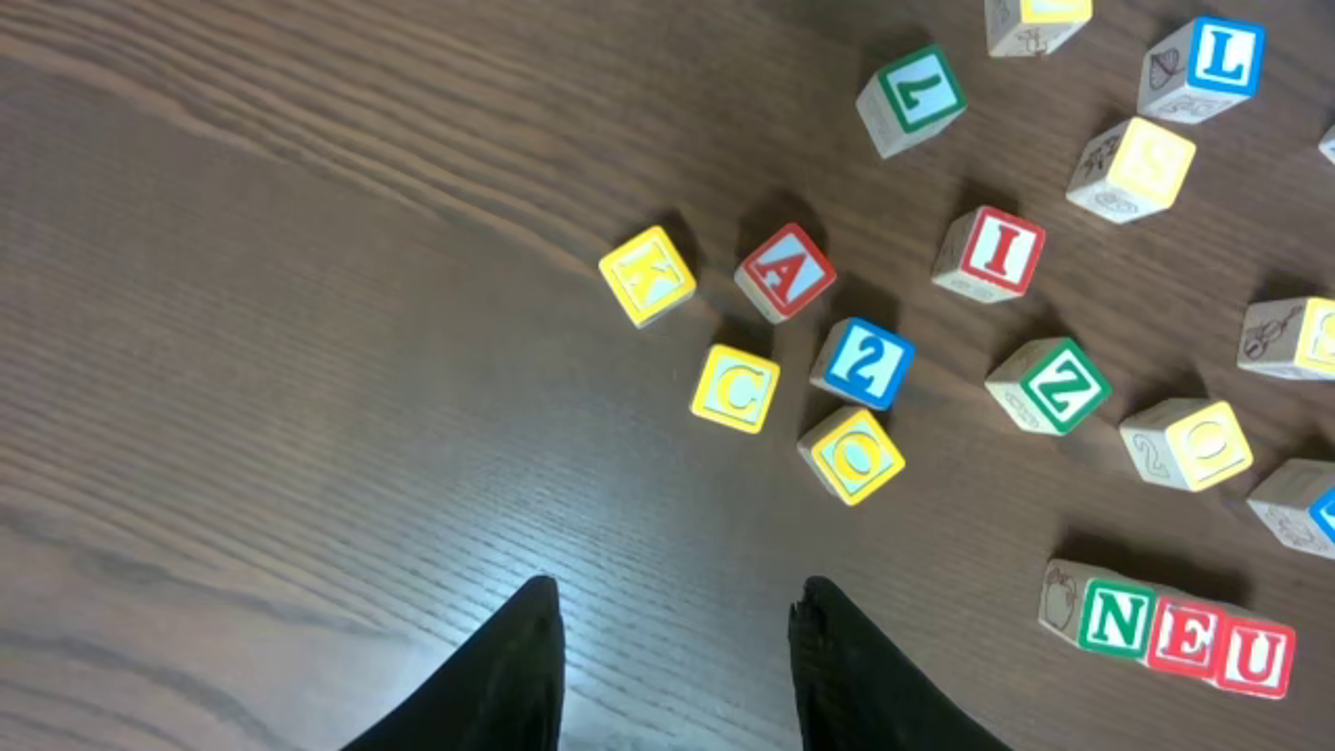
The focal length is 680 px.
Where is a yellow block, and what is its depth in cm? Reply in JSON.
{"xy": [647, 272], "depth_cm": 27.4}
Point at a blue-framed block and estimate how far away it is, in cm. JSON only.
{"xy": [850, 376], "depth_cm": 27.5}
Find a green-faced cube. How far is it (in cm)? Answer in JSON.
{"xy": [910, 103], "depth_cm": 27.7}
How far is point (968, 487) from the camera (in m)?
0.31
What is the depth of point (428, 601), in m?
0.30
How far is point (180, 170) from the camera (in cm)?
30.1
